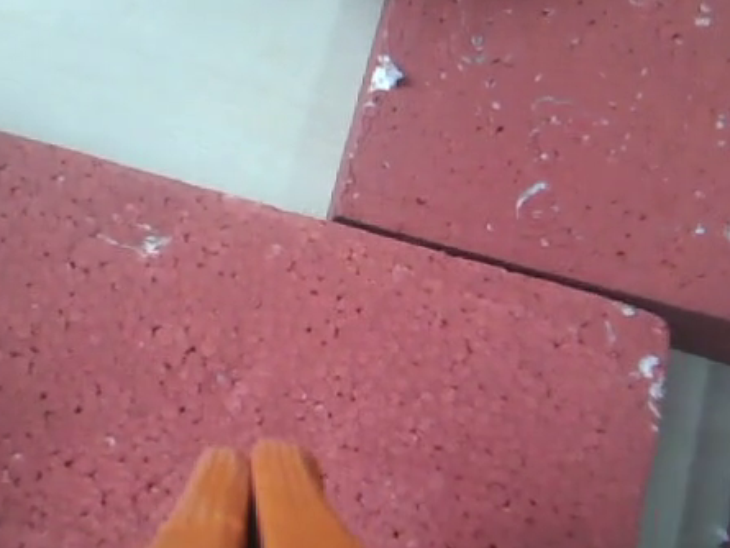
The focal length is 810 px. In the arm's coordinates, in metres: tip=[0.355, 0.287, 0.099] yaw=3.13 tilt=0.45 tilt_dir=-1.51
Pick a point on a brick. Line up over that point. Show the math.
Brick: at (579, 132)
Where the gripper would land: (259, 456)
Error right in the picture ~ 0.076 m
Error up in the picture ~ 0.079 m
Picture right, in the arm's axes = (cos(yaw), sin(yaw)) = (cos(3.13), sin(3.13)) = (-1.000, 0.012)
Picture up, in the arm's axes = (-sin(yaw), cos(yaw)) = (-0.012, -1.000)
Move = error right * picture right + error up * picture up = 0.076 * (-1.000, 0.012) + 0.079 * (-0.012, -1.000) = (-0.077, -0.078) m
Target = tip + move = (0.355, 0.287) + (-0.077, -0.078) = (0.278, 0.209) m
Length of the move = sqrt((-0.077)**2 + (-0.078)**2) = 0.110 m
Lined up already (within 0.02 m)? 0.110 >= 0.02, so no
